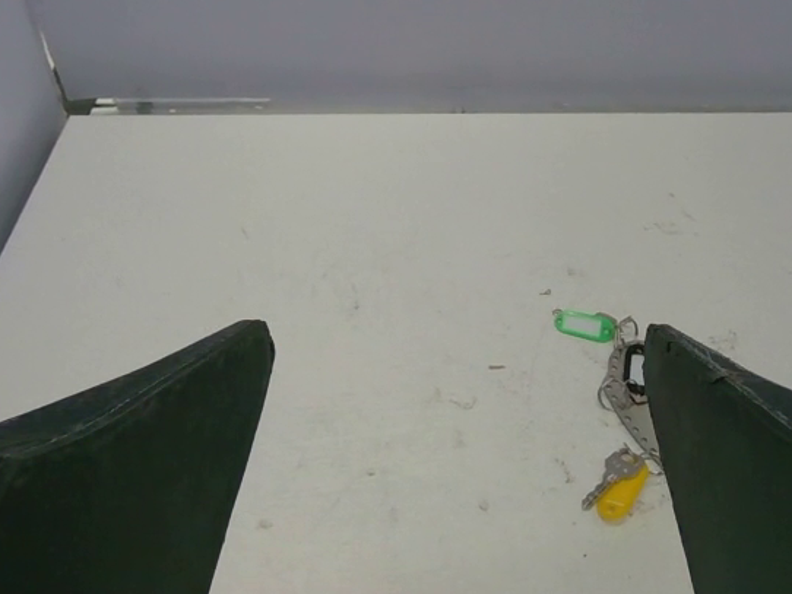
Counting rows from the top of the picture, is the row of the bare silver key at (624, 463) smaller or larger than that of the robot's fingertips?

larger

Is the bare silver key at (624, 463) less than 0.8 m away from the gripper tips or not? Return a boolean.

true

